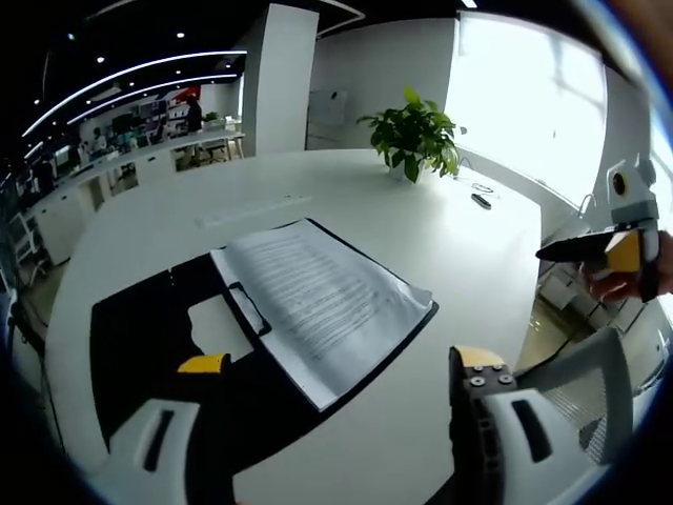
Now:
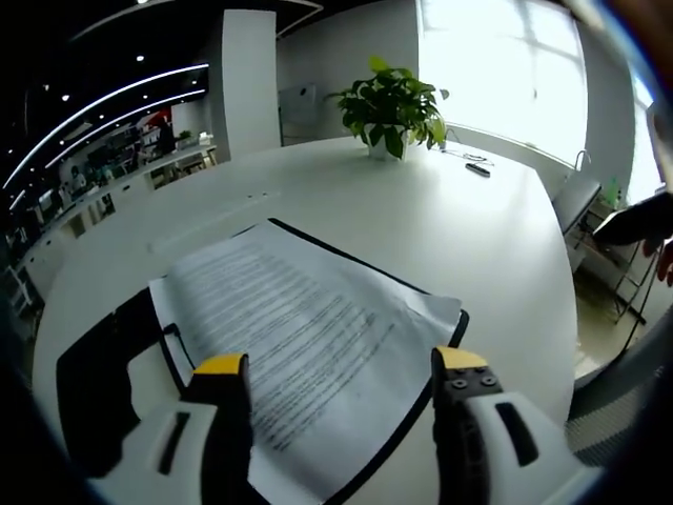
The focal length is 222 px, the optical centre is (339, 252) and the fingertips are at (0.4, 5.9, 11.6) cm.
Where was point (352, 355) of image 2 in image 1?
[363, 313]
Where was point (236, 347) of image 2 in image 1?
[292, 299]
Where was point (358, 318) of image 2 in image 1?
[368, 293]
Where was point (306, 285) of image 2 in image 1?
[337, 269]
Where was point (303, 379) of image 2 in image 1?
[332, 321]
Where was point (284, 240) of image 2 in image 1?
[320, 237]
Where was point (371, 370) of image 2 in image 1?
[373, 322]
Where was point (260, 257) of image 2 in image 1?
[303, 246]
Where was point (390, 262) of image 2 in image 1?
[395, 264]
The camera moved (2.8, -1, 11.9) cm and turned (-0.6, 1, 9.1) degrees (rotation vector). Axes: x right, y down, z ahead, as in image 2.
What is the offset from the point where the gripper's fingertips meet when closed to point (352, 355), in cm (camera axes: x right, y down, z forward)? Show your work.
In image 1: (363, 313)
Lens distortion: too large to triangulate
Depth ≈ 15.2 cm
Right of the camera ≈ 1.0 cm
Down from the camera ≈ 7.7 cm
From the fingertips = (right, down, depth) - fingertips = (1.0, 7.7, 15.2) - (0.4, 5.9, 11.6) = (0.6, 1.8, 3.6) cm
Between the fingers? no
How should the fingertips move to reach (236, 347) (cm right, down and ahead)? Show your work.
In image 1: (292, 299)
Lens distortion: too large to triangulate
Depth ≈ 15.4 cm
Right of the camera ≈ -8.4 cm
Down from the camera ≈ 7.8 cm
From the fingertips = (right, down, depth) - fingertips = (-8.4, 7.8, 15.4) - (0.4, 5.9, 11.6) = (-8.8, 1.9, 3.8) cm
Between the fingers? no
